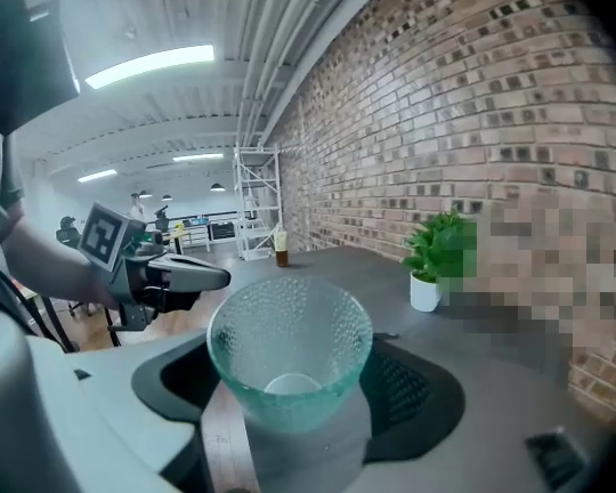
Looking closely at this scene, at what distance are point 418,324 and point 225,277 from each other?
467 mm

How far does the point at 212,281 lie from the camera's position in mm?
190

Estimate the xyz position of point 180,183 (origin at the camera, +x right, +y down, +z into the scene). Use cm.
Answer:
(-354.5, -181.1, 393.5)

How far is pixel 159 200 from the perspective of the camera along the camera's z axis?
3803 mm

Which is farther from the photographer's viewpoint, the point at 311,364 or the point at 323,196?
the point at 323,196

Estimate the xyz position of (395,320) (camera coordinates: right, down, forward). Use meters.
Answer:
(0.237, 0.196, 0.423)

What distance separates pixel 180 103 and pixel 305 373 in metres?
3.654

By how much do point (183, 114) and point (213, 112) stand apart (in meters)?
0.589

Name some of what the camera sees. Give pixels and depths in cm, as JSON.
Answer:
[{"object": "green dimpled cup", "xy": [290, 347], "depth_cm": 10.3}]

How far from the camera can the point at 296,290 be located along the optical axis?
9.8 cm

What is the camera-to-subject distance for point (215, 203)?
14.310 ft

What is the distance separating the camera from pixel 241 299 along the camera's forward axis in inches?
3.40

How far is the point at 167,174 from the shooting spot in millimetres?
3747

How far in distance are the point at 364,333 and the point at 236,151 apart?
259.4 centimetres

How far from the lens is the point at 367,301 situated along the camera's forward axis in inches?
20.42

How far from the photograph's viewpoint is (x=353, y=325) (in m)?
0.086

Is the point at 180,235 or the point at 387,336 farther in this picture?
the point at 180,235

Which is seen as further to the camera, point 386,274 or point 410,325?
point 386,274
